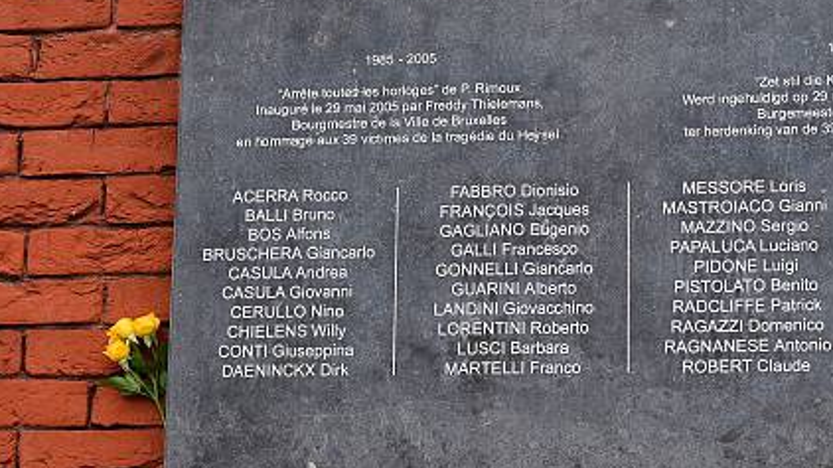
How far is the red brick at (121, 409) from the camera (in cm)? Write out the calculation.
Edges: (90, 415), (160, 415)
Real size ≈ 13.2 cm
Apparent size = 160 − 90 = 70 px
Focal length ≈ 1480 px
Distance from the camera = focal length × real size ÷ apparent size = 1480 × 13.2 ÷ 70 = 279.1 cm
